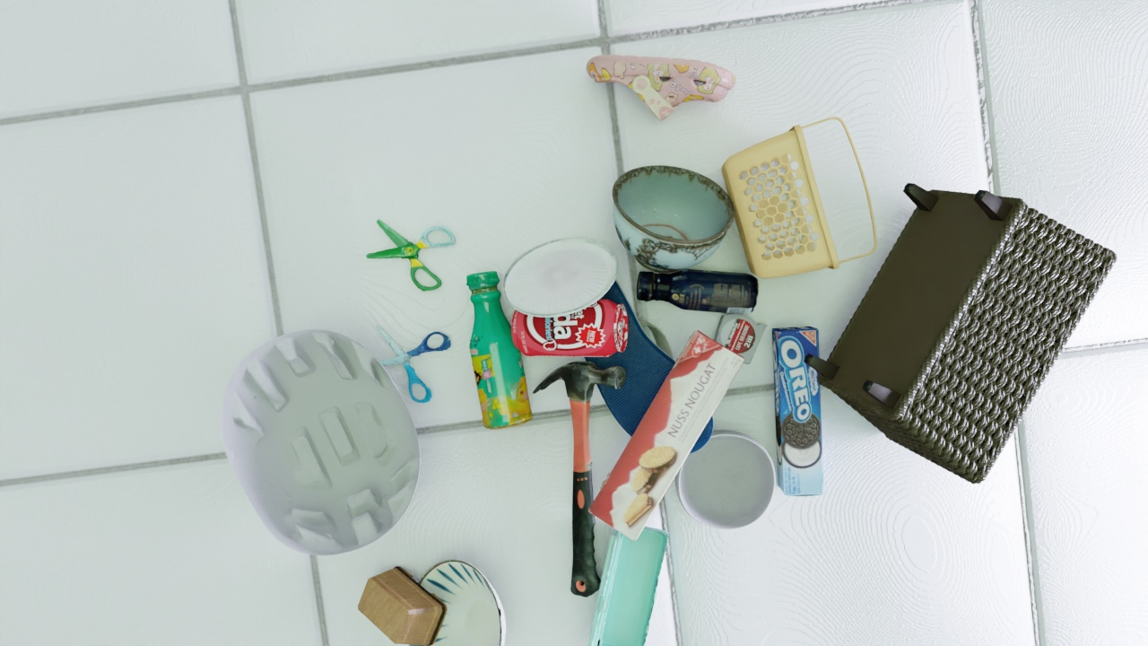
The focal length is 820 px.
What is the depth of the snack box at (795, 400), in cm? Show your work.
Opposite edges: (795, 327), (801, 495)
Real span across the line of sight ≈ 22.9 cm
Span in pixels = √((801 − 795)² + (495 − 327)²) = 168 px
Distance from the camera = focal length × real span ÷ span in pixels = 820 × 22.9 ÷ 168 = 111.8 cm
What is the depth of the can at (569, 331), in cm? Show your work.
Opposite edges: (512, 340), (628, 323)
Real span across the line of sight ≈ 15.3 cm
Span in pixels = √((628 − 512)² + (340 − 323)²) = 117 px
Distance from the camera = focal length × real span ÷ span in pixels = 820 × 15.3 ÷ 117 = 107.2 cm
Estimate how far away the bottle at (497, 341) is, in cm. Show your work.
Opposite edges: (480, 272), (509, 426)
Real span across the line of sight ≈ 21.2 cm
Span in pixels = √((509 − 480)² + (426 − 272)²) = 157 px
Distance from the camera = focal length × real span ÷ span in pixels = 820 × 21.2 ÷ 157 = 110.7 cm
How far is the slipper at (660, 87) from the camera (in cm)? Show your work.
Opposite edges: (587, 72), (735, 82)
Real span across the line of sight ≈ 19.5 cm
Span in pixels = √((735 − 587)² + (82 − 72)²) = 148 px
Distance from the camera = focal length × real span ÷ span in pixels = 820 × 19.5 ÷ 148 = 108.0 cm
